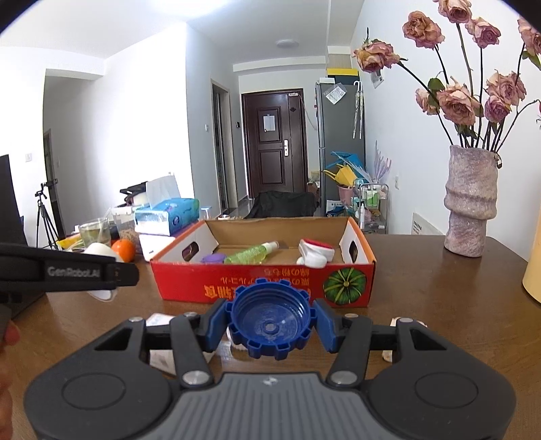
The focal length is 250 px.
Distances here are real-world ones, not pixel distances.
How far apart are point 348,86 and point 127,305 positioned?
121.85 inches

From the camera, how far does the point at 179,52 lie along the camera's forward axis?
7.038ft

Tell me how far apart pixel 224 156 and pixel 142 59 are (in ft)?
6.85

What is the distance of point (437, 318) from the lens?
28.4cm

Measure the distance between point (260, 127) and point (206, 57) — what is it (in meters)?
1.89

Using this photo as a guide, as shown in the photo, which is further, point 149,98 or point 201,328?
point 149,98

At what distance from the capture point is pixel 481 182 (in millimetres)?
368

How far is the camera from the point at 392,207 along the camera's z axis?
5.954 feet

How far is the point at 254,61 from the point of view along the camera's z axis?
3.69m

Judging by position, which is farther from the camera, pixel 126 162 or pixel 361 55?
pixel 126 162

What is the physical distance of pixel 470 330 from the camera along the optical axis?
0.24 m

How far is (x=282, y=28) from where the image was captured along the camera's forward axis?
2.47m

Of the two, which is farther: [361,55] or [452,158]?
[452,158]

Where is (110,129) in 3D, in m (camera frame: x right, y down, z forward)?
(-2.146, -1.523, 2.586)

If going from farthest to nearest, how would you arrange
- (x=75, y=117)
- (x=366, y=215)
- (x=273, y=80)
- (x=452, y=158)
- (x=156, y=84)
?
(x=273, y=80)
(x=75, y=117)
(x=156, y=84)
(x=366, y=215)
(x=452, y=158)

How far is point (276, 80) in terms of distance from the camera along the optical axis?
13.073 feet

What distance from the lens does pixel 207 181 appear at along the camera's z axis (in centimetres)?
316.8

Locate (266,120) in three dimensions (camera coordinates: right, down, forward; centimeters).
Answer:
(-9.8, -233.5, 435.9)

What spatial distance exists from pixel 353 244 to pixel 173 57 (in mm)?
3068

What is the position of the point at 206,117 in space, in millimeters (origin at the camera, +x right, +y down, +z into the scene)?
(-871, -1678, 2959)

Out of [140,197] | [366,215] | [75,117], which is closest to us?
[140,197]

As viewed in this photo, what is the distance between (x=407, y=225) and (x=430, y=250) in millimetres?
1152

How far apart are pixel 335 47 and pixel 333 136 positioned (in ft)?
5.20
